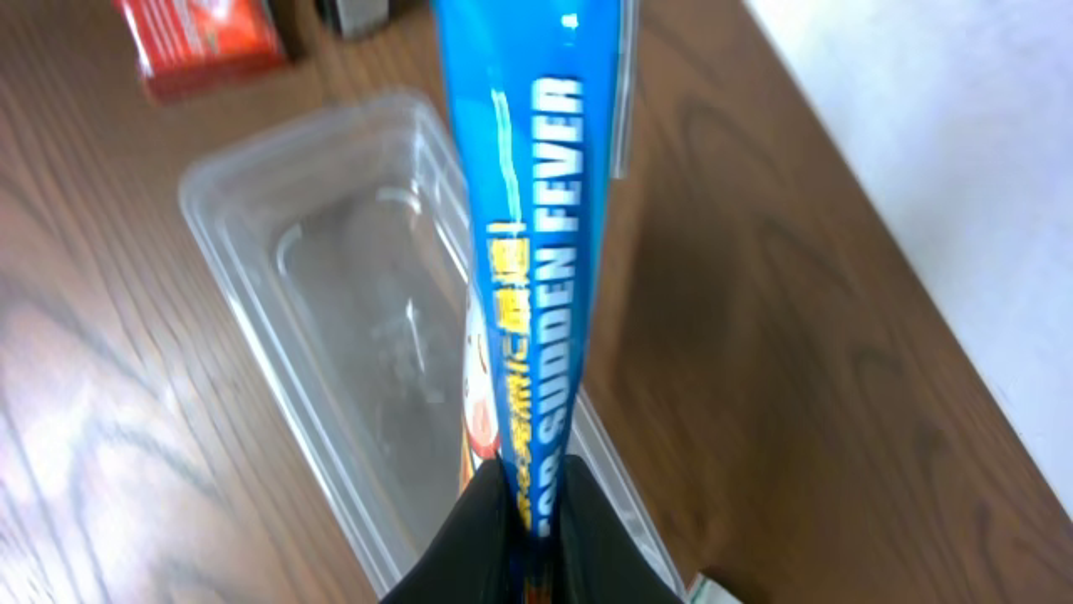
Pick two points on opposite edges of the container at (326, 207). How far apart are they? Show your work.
Real size: about 25.4 cm
Edge pixels: (290, 124), (458, 462)
Size in the image = sqrt((458 - 290)^2 + (462 - 124)^2) = 377 px
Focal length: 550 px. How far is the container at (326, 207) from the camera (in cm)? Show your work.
Depth = focal length * real size / size in the image = 550 * 25.4 / 377 = 37.1 cm
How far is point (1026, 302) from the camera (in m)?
0.380
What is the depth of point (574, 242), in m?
0.071
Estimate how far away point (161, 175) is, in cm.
34.5
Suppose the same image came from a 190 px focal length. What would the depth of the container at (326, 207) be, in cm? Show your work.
Depth = focal length * real size / size in the image = 190 * 25.4 / 377 = 12.8 cm
